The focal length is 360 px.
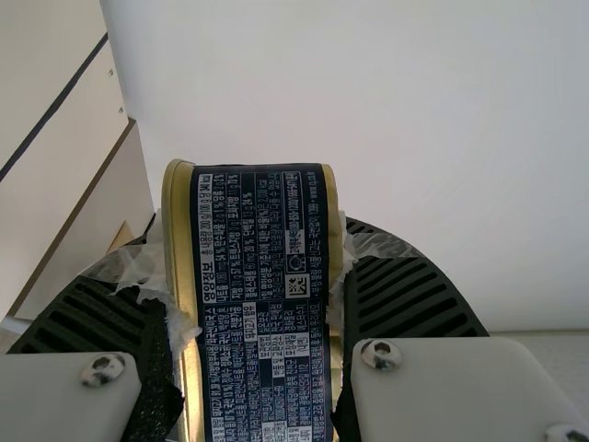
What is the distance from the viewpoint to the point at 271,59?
25.55 inches

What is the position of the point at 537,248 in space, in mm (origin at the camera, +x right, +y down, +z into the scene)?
(689, 94, 1007)

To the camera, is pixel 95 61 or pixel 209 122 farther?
pixel 209 122

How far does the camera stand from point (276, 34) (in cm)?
60.3

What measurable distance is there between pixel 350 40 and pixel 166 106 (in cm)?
49.0

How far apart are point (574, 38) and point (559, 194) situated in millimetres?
416

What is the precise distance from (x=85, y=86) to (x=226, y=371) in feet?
2.389

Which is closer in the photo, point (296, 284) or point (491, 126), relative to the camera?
point (296, 284)

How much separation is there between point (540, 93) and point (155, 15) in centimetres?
69.0

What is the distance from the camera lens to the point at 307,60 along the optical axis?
626mm

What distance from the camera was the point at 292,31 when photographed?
590mm

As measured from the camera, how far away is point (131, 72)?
2.598 feet

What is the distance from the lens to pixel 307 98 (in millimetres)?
703

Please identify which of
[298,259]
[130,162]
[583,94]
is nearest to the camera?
[298,259]

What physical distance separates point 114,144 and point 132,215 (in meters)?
0.424

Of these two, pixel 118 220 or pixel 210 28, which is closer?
pixel 210 28

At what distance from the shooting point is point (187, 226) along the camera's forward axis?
3.80 inches

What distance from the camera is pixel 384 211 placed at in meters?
0.969

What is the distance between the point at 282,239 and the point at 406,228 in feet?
3.190

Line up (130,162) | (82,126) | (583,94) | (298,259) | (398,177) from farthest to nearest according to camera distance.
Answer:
(130,162)
(398,177)
(82,126)
(583,94)
(298,259)

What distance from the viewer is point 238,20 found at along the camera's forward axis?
0.602 m

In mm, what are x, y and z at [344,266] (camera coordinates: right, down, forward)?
(14, 14, 101)

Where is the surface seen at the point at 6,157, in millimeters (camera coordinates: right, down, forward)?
(-435, -87, 538)
